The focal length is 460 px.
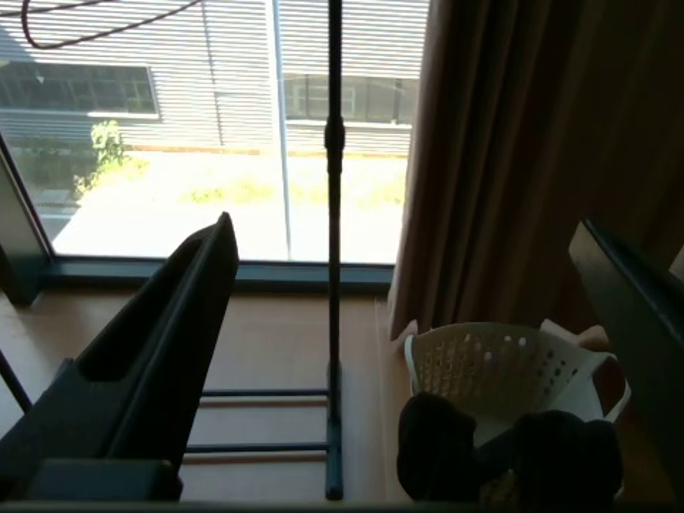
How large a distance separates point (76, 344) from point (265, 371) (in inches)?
26.70

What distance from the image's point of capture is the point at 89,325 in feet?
5.108

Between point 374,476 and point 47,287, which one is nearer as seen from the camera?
point 374,476

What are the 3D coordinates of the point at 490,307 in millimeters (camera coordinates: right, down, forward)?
(458, 155, 1385)

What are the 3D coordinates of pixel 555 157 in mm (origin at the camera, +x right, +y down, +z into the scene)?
(518, -240, 1083)

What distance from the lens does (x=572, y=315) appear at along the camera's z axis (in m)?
1.446

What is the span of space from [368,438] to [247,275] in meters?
0.666

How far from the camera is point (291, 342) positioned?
1.335m

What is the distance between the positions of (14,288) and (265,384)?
0.992 m

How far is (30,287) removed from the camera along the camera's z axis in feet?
5.366

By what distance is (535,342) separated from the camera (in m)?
1.002

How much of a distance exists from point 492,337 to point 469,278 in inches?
9.26

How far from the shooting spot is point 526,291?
54.20 inches

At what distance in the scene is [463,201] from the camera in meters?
1.123

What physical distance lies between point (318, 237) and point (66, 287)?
911 mm

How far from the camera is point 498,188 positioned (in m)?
1.081

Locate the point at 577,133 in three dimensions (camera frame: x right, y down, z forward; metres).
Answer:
(0.568, -0.296, 1.069)

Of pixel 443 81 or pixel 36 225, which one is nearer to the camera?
pixel 443 81

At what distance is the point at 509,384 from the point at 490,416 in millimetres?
103

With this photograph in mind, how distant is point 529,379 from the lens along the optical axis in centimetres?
103.3

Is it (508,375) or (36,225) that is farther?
(36,225)
